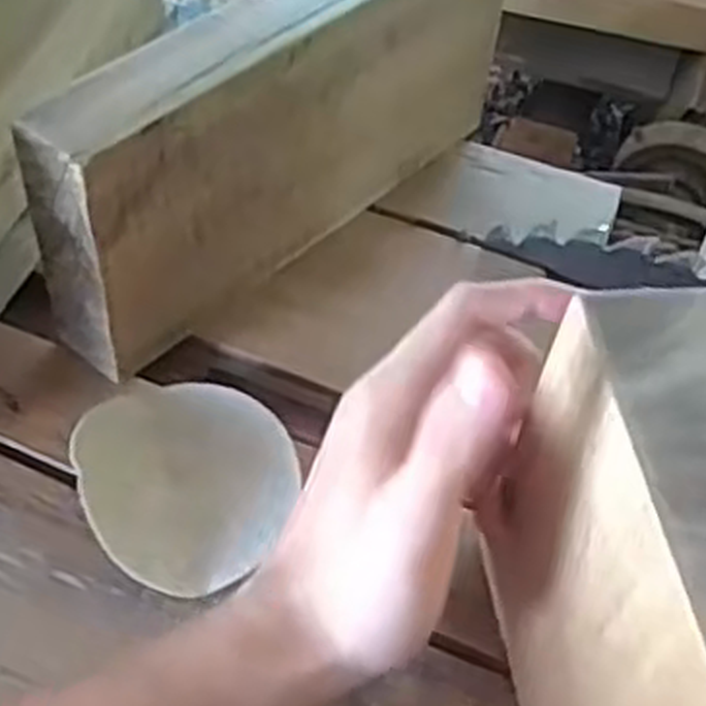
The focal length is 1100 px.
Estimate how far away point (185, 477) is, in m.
0.43
